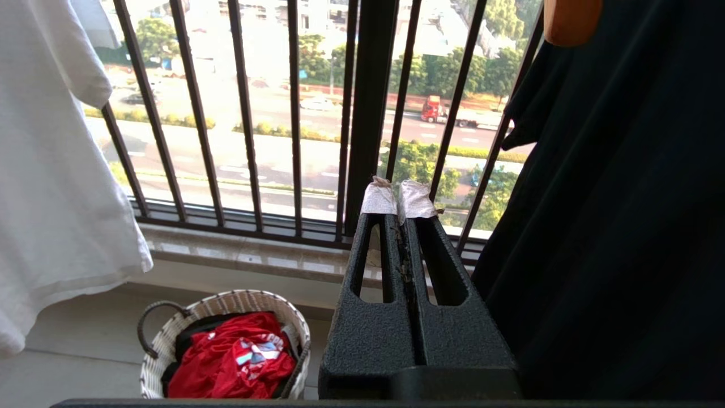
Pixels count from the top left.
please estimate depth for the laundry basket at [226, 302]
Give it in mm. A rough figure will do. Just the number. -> 979
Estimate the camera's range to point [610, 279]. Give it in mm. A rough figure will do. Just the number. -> 388
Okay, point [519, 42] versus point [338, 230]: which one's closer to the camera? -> point [519, 42]
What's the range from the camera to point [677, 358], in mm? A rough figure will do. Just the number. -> 326
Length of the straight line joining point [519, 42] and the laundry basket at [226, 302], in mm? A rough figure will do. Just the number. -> 948
